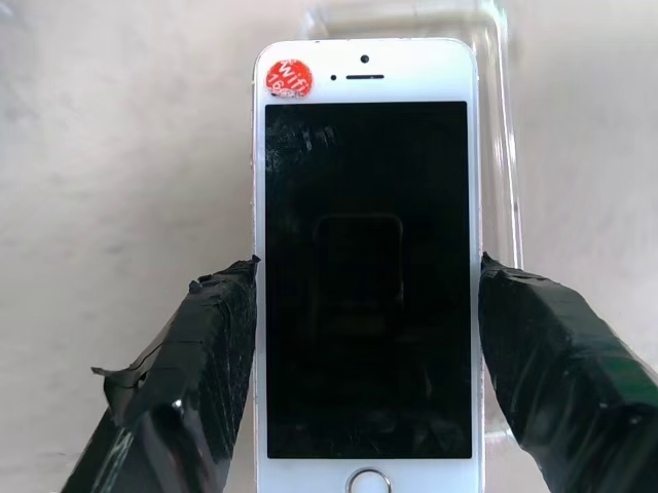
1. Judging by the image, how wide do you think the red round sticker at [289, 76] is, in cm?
1 cm.
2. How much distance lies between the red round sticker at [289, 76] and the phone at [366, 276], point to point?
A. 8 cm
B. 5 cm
B. 5 cm
